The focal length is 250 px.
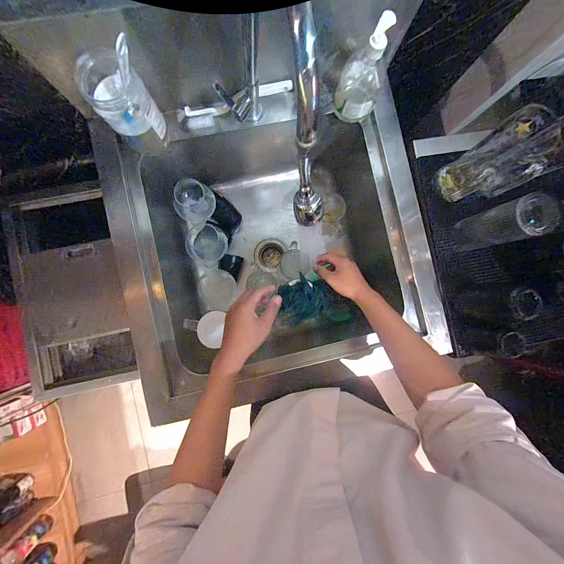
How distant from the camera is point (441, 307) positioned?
52.7 cm

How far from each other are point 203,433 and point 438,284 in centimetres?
52.8

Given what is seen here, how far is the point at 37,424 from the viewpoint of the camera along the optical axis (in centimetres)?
108.5

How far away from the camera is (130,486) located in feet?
3.908

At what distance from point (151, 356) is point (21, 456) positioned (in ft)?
3.939

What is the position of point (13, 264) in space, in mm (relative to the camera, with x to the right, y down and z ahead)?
(-751, -50, 688)

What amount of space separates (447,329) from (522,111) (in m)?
0.394

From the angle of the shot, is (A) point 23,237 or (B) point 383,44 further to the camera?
(A) point 23,237

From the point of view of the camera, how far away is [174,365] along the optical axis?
1.677 ft

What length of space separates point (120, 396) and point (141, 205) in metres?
1.157

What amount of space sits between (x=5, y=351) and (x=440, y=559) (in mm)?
1483

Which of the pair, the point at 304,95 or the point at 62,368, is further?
the point at 62,368

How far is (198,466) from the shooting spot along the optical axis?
1.088 feet

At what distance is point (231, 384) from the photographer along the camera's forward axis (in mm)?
389

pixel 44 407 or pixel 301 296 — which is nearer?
pixel 301 296

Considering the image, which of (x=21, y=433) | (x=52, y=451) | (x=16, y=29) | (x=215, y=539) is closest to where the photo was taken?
(x=215, y=539)

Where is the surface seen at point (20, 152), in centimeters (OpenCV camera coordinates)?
(-64.9, -32.1, 61.1)

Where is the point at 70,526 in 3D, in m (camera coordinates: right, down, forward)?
(-0.958, 1.110, 1.116)

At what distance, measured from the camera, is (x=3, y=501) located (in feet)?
3.199

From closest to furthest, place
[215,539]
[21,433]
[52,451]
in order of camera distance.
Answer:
[215,539] < [21,433] < [52,451]

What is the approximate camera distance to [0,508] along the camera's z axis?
0.960m

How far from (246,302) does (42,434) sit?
1.395m

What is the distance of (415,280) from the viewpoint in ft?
1.756
